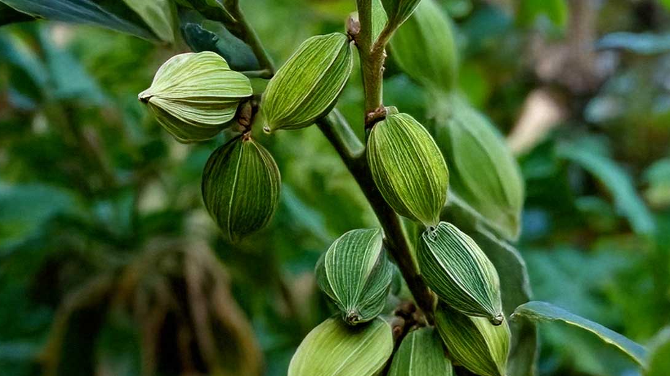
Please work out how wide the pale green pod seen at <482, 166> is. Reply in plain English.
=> The breadth of the pale green pod seen at <482, 166> is about 1.2cm.
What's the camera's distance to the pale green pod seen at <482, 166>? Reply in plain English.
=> The z-distance from the camera to the pale green pod seen at <482, 166> is 15.1cm.
